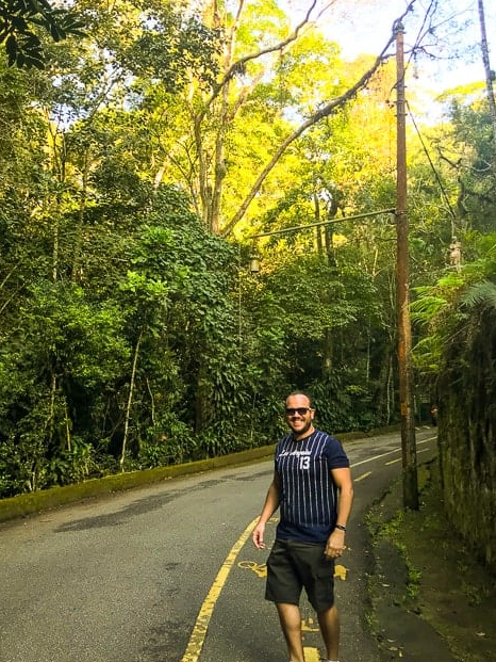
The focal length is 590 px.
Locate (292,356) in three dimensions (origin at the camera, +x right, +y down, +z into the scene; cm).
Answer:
(186, 107, 2505)

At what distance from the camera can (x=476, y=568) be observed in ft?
21.5

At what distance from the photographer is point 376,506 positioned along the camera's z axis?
1101 cm

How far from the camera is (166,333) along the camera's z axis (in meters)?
15.4

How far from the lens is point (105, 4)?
44.5 ft

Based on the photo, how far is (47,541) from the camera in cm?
796

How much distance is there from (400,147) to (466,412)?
5675 millimetres

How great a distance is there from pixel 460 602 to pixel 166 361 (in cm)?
1032

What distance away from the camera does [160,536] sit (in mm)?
8069

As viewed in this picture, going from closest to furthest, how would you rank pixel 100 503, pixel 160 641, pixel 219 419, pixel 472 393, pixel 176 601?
pixel 160 641 < pixel 176 601 < pixel 472 393 < pixel 100 503 < pixel 219 419

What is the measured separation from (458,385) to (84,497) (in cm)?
745

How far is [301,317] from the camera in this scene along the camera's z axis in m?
22.2

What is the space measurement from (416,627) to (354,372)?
22685 millimetres

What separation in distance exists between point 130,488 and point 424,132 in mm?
22966

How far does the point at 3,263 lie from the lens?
37.7ft

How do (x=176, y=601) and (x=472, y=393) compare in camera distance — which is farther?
(x=472, y=393)

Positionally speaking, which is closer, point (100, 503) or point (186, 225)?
point (100, 503)

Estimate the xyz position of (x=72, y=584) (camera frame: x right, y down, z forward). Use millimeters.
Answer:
(-1763, 2541, 5998)

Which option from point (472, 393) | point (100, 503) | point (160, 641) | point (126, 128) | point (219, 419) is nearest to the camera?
point (160, 641)

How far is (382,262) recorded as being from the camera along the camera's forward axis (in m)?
27.8

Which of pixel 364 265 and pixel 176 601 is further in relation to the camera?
pixel 364 265

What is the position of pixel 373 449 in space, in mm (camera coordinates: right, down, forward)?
(4356, 4105, 20894)

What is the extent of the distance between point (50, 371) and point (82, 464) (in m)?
2.08
